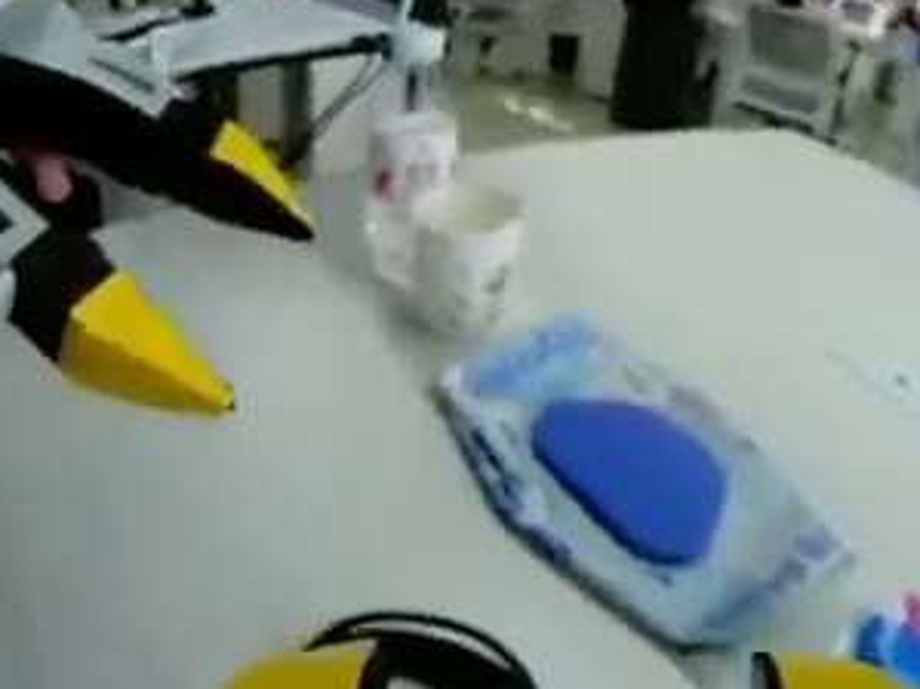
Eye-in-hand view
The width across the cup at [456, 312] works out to 2 in.
